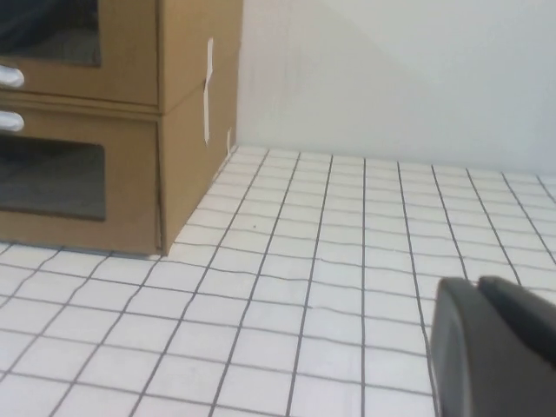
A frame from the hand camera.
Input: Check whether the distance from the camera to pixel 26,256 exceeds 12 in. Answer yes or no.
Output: Yes.
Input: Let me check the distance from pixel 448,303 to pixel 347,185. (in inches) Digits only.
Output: 21.8
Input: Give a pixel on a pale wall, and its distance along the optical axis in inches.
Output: 392,77, 27.3 in
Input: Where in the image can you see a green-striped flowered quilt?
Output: No green-striped flowered quilt visible.
